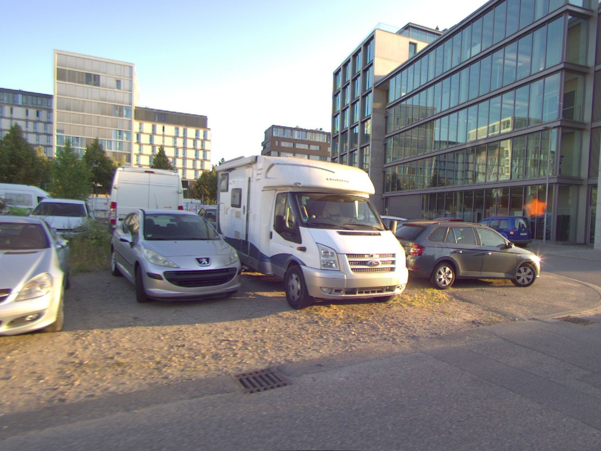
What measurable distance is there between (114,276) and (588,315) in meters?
9.08

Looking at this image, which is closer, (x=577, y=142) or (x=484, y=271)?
(x=484, y=271)

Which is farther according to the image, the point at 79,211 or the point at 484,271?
the point at 79,211

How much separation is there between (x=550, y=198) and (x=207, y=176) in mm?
55420

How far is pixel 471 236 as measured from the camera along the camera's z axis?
848 centimetres

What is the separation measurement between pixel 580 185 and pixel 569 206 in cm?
150

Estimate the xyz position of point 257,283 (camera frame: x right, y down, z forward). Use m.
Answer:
(-0.88, 1.17, 7.76)

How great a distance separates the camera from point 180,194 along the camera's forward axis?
38.6ft

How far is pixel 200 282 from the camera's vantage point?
6.00 metres

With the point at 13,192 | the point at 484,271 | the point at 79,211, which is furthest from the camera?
the point at 13,192

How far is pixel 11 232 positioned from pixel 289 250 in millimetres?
4431

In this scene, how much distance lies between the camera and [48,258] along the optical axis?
4872mm

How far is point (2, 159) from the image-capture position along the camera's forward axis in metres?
55.1

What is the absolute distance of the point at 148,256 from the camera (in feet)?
20.0

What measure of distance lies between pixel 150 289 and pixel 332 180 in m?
3.46

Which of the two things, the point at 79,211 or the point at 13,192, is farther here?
the point at 13,192

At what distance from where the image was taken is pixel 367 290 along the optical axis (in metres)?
5.74

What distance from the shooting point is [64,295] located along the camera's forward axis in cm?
626

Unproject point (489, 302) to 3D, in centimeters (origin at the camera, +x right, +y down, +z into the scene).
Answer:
(363, 142, 689)

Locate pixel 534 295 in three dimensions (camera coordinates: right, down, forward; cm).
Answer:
(497, 142, 757)

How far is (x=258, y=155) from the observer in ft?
24.1

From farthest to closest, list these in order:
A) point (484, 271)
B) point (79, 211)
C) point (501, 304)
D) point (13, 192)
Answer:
point (13, 192) > point (79, 211) > point (484, 271) > point (501, 304)

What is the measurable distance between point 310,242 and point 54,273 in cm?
333
